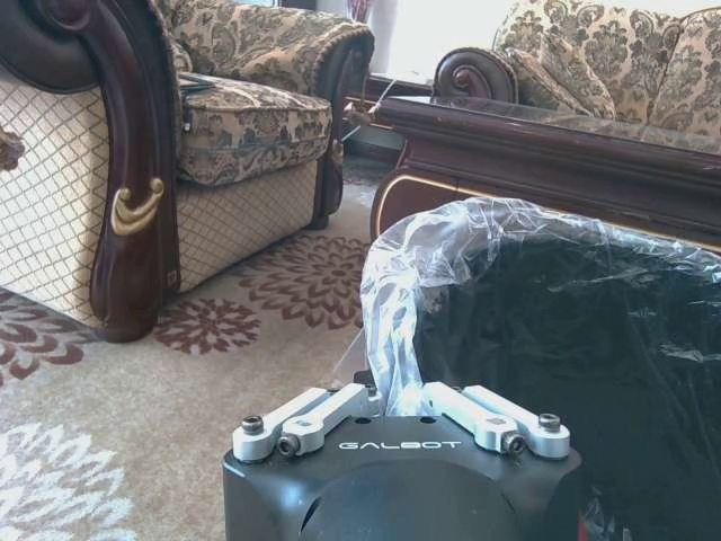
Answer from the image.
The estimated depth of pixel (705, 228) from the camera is 52 cm.
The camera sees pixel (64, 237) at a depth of 73 cm.
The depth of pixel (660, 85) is 191 cm.
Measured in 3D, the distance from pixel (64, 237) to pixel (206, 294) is 36 cm.
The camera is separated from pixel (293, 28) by 128 cm.
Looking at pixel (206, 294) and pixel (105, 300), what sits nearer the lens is pixel (105, 300).
